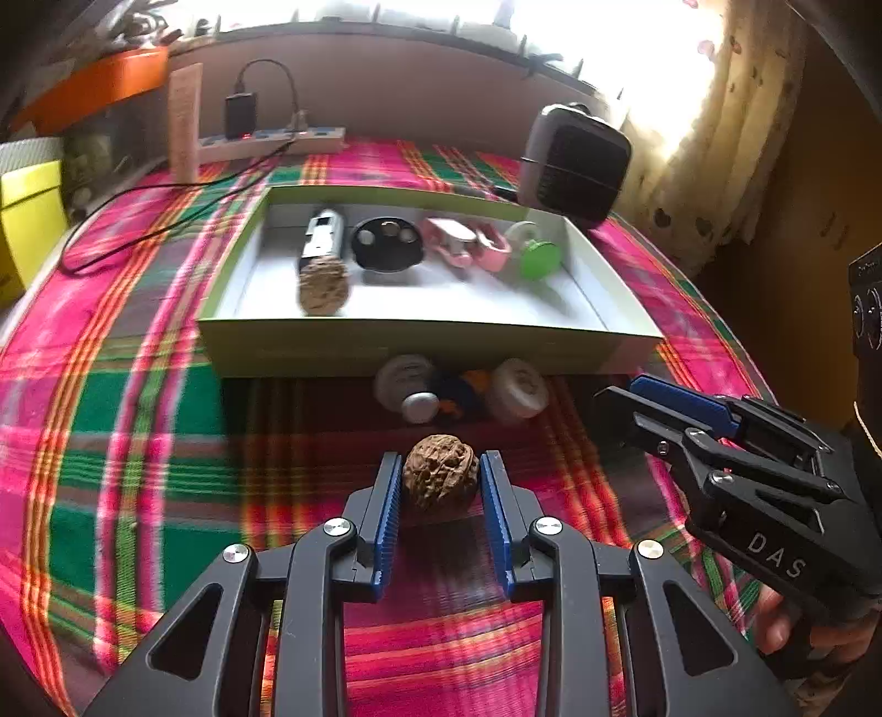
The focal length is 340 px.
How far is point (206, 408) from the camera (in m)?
0.123
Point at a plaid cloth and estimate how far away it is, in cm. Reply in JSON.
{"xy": [182, 439], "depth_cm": 11.1}
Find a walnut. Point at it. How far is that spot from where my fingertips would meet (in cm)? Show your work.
Where the fingertips would meet: at (439, 462), depth ≈ 13.1 cm
Walnut: at (439, 466), depth ≈ 10.7 cm
Forward = object depth - fingertip depth = 10.7 - 13.1 = -2.4 cm
Right of the fingertips ≈ 0.0 cm
Down from the fingertips ≈ -0.5 cm
Straight-line distance = sqrt(forward^2 + right^2 + down^2) = sqrt((-2.4)^2 + 0.0^2 + (-0.5)^2) = 2.5 cm
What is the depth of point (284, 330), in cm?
11.8
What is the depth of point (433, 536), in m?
0.115
